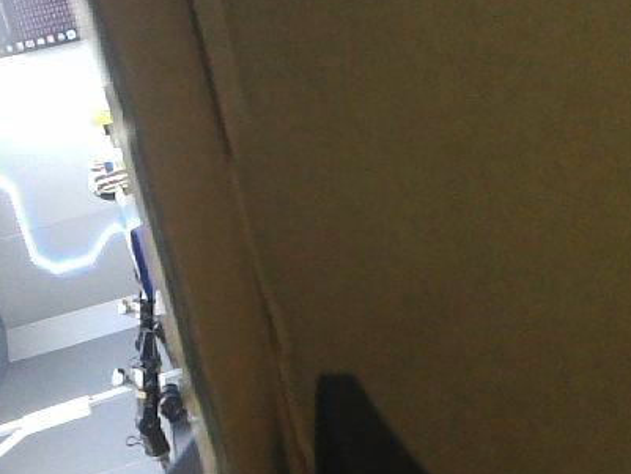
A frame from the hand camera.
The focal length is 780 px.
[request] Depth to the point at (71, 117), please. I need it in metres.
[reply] 3.650
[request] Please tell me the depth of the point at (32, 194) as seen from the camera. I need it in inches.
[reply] 145.7
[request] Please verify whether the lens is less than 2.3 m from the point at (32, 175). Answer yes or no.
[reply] No.
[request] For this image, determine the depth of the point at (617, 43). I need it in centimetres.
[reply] 13.0
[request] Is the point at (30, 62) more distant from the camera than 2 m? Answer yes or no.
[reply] Yes.
